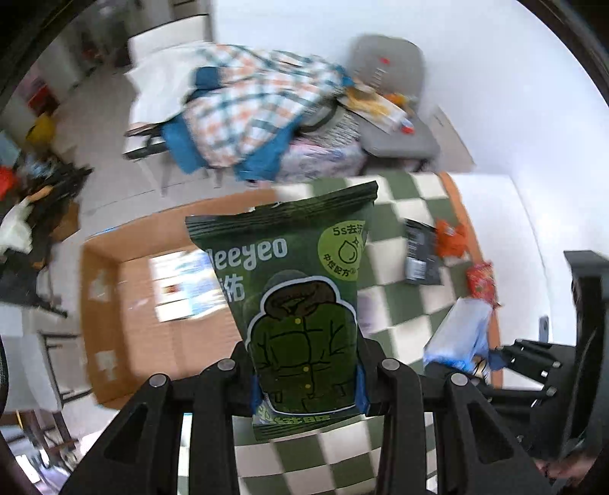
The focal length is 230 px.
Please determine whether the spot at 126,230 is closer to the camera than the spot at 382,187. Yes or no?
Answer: Yes
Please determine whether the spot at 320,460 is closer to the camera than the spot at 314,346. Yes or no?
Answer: No
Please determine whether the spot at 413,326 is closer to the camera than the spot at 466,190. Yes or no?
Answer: Yes
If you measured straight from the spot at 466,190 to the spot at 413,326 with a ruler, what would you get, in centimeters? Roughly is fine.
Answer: 38
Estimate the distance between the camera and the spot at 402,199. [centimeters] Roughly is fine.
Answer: 44
